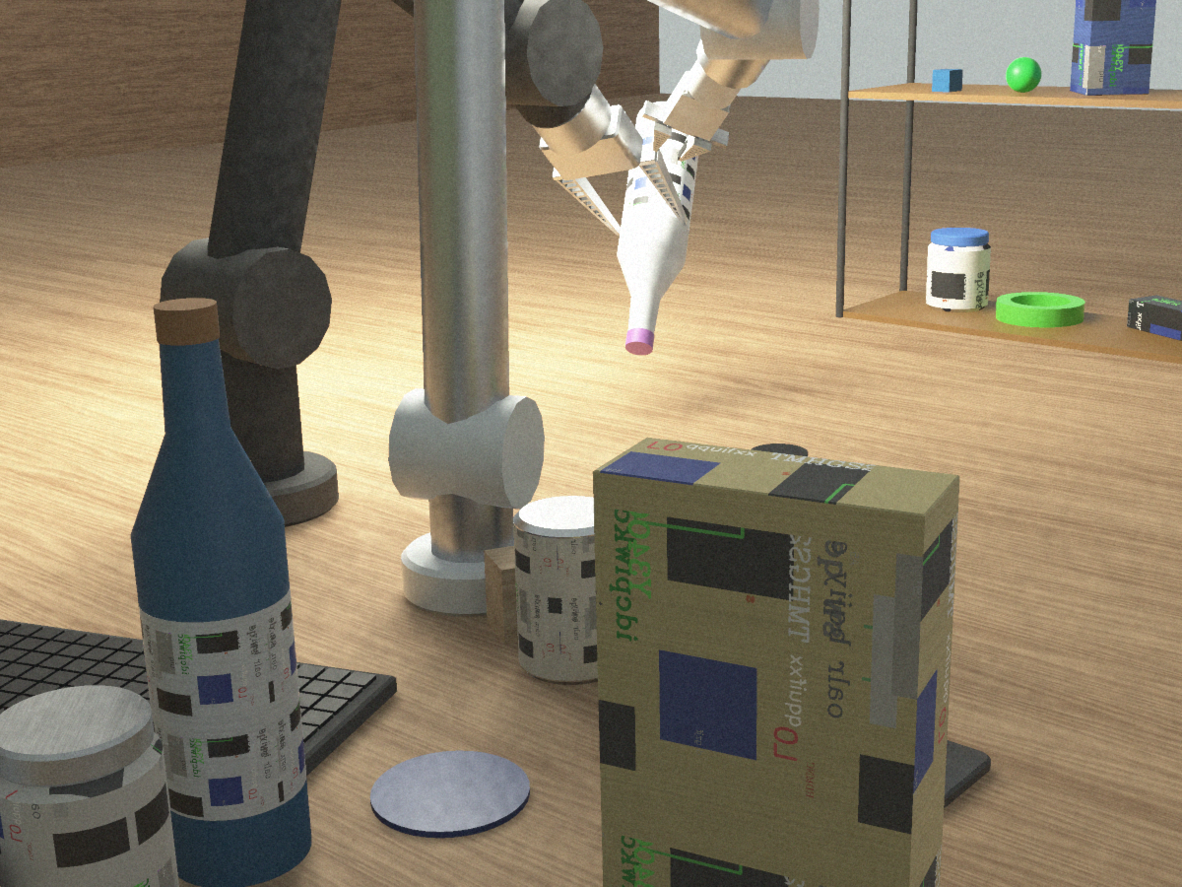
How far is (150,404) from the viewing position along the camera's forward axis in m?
1.72

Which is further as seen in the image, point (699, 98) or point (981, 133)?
point (981, 133)

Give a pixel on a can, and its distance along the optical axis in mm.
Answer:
[557,589], 986 mm

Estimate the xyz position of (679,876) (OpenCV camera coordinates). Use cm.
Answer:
(4.3, 21.3, 74.8)

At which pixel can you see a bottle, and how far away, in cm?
(653,237), 165.0 cm

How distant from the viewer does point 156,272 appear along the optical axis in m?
2.53

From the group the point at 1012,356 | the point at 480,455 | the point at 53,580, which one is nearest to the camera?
the point at 480,455

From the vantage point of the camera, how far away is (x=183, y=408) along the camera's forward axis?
2.424ft

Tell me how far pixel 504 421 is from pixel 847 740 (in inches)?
18.43

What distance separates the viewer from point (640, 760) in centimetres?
73.9

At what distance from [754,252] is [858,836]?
195.4 cm

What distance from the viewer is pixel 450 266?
1.08 metres

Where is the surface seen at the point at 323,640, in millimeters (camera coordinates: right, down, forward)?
(-191, 141, 1089)

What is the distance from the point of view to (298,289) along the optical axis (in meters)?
1.29

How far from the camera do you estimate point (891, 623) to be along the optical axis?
658mm

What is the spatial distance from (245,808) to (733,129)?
4.11 m

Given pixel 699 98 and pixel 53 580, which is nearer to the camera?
pixel 53 580

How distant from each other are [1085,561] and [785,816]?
1.899ft

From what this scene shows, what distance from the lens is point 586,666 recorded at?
1.00m
